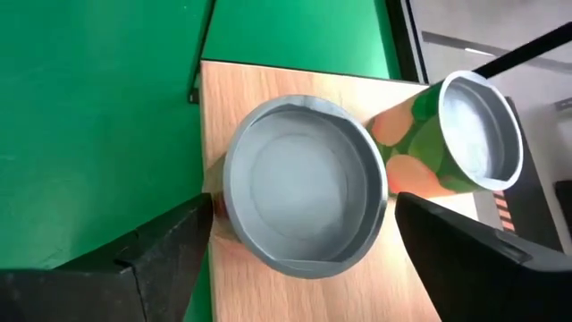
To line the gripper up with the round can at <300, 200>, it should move 0.2 inches to the left and 0.3 inches up.
